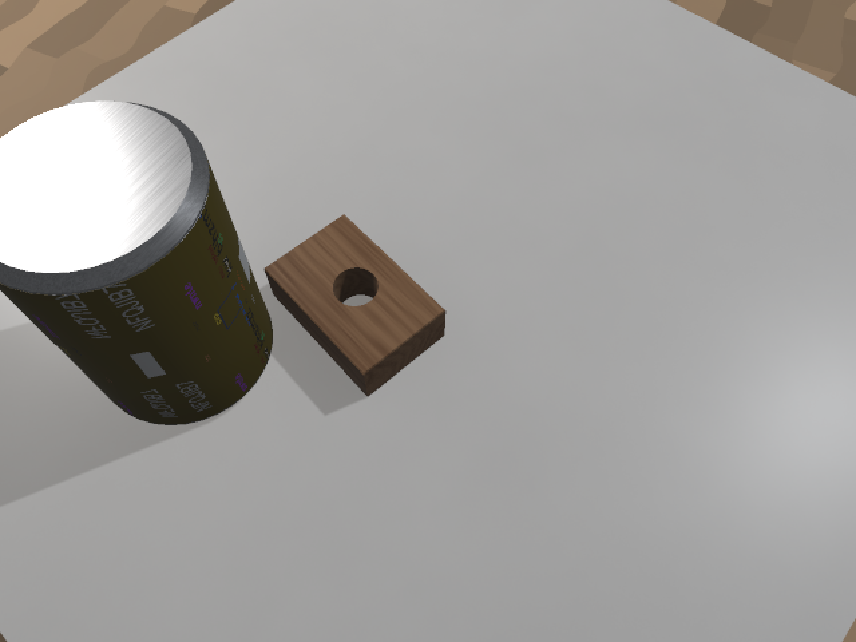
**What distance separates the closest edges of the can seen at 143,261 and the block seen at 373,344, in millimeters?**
Roughly 6 millimeters.

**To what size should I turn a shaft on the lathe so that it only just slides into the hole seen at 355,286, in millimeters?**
Roughly 19 millimeters.

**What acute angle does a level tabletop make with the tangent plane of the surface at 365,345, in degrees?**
Roughly 0°.

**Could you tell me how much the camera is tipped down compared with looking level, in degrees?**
Roughly 61°.

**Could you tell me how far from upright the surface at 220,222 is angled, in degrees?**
Roughly 0°.

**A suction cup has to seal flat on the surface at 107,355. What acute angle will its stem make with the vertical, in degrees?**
Roughly 90°.

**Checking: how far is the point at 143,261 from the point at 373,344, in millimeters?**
Roughly 105 millimeters.

